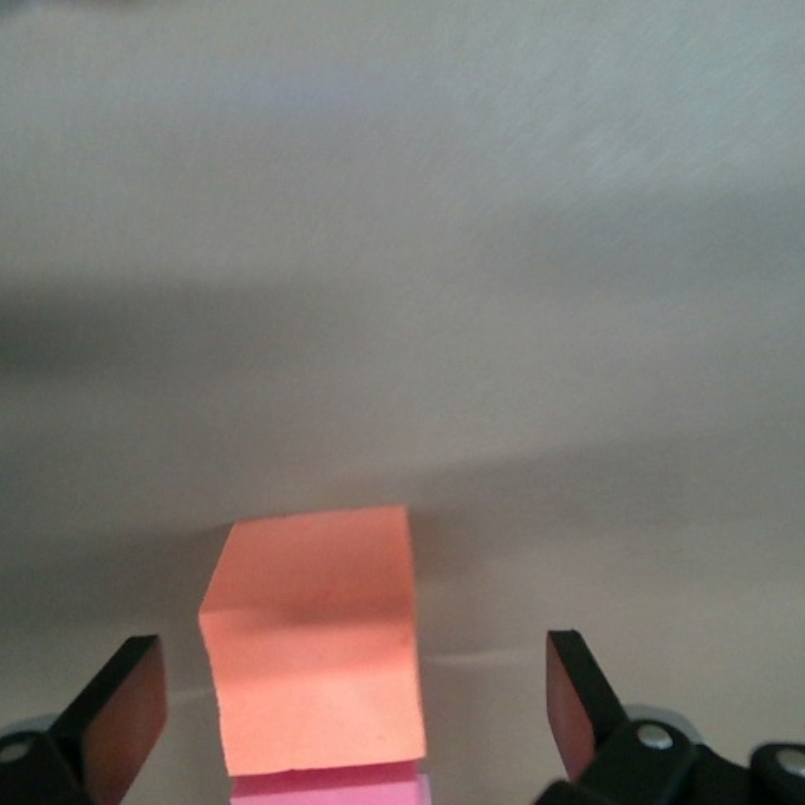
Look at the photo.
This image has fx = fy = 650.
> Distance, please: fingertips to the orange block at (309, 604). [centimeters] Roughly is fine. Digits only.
3
